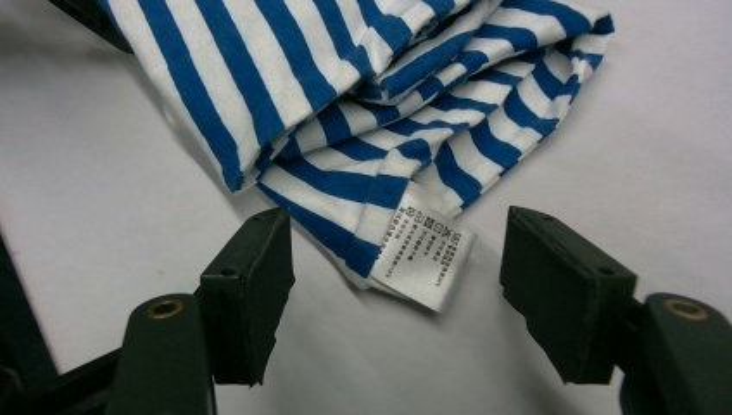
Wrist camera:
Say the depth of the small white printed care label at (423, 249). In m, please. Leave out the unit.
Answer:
0.115
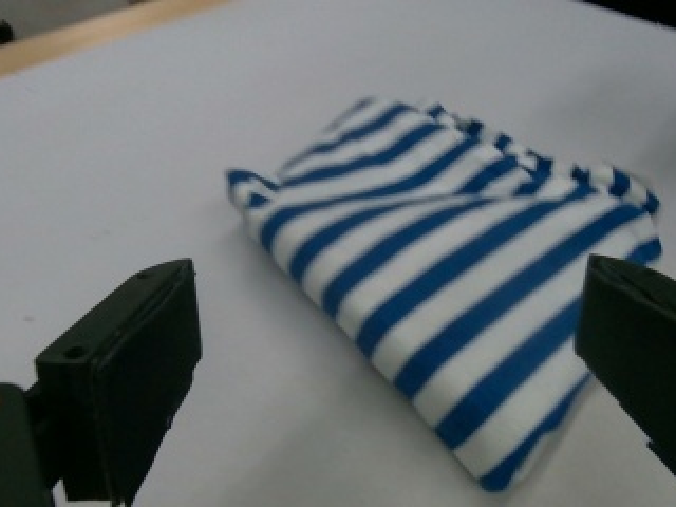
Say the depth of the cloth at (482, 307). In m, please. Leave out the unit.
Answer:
0.171
